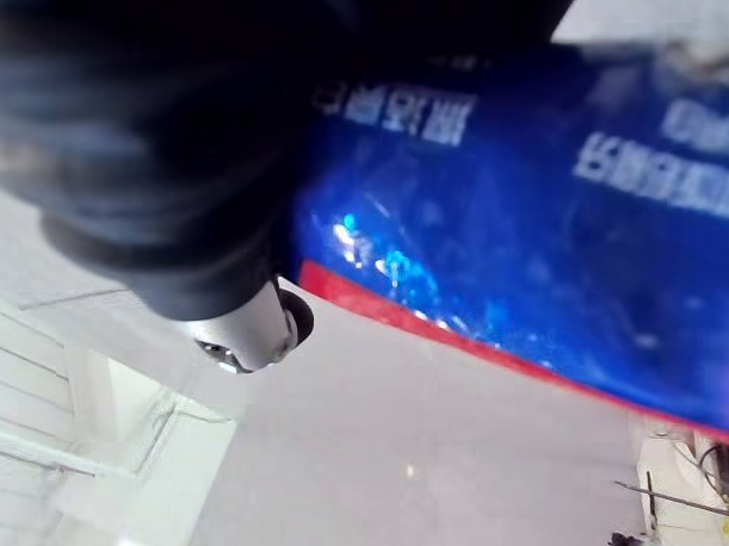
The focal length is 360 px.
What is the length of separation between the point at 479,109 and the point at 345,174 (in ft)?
0.087

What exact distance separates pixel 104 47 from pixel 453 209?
56 mm

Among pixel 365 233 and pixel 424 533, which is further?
pixel 424 533

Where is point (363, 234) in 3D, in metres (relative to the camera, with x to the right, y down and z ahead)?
(0.000, -0.008, 0.075)

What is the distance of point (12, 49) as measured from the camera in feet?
0.139

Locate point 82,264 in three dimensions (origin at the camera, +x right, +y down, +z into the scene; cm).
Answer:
(-5.7, -0.2, 7.1)

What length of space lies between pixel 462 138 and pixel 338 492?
1352mm

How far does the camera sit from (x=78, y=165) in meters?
0.055

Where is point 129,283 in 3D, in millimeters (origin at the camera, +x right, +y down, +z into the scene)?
(-51, 2, 76)

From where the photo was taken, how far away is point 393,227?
7.2 cm

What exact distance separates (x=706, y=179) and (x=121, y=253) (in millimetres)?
96

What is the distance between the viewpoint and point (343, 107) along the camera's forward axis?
0.226 feet

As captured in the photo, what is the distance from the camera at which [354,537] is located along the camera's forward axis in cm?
111.6

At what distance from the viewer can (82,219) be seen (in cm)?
6.3

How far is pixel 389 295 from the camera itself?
78 mm

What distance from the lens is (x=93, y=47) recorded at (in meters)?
0.044

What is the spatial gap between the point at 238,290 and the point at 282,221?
0.064 feet

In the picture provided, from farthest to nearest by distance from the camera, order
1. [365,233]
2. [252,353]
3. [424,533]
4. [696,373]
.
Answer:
1. [424,533]
2. [252,353]
3. [365,233]
4. [696,373]

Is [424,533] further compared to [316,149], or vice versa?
[424,533]

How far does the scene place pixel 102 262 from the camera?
7.0cm

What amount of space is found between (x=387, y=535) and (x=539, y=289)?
1.333 m

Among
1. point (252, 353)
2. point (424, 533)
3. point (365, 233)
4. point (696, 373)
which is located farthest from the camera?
point (424, 533)

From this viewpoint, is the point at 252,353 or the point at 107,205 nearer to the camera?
the point at 107,205
